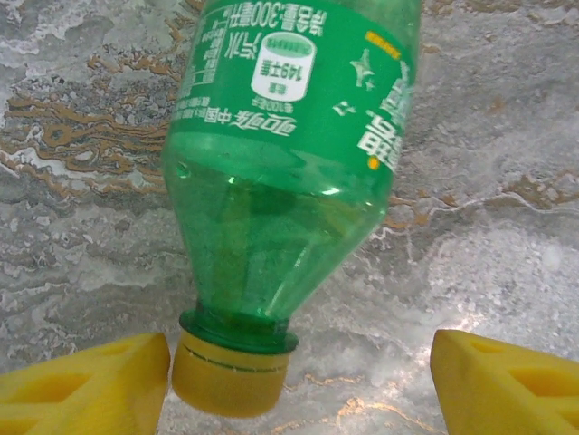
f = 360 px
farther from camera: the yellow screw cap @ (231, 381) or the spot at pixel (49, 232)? The spot at pixel (49, 232).
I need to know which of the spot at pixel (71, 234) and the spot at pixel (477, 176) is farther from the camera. The spot at pixel (477, 176).
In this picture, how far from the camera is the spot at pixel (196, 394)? 83 mm.
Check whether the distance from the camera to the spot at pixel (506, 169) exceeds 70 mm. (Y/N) Y.
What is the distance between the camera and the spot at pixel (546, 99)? 159 mm.
